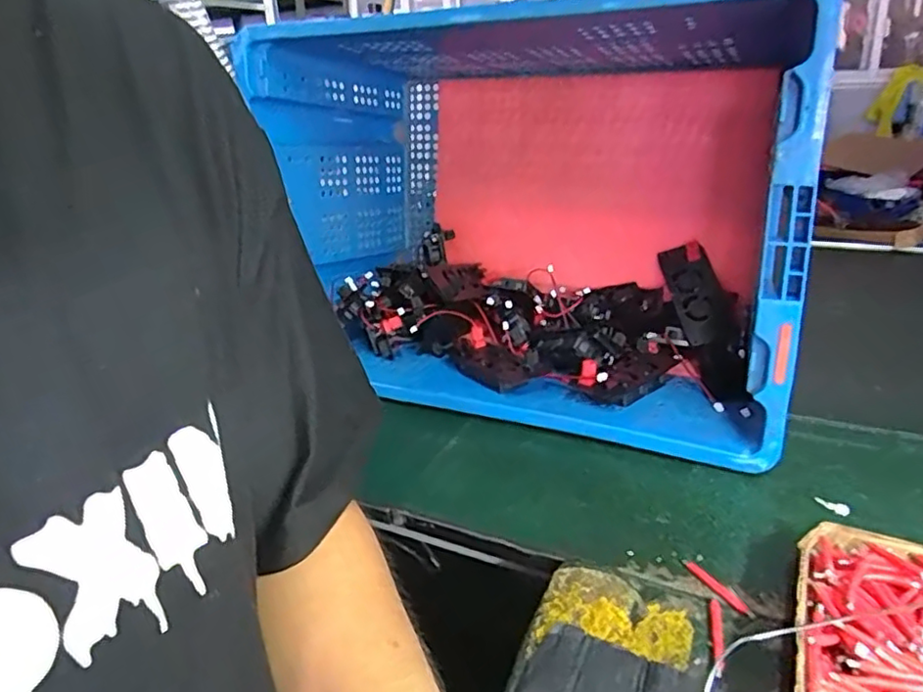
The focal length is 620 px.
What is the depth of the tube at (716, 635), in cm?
38.9
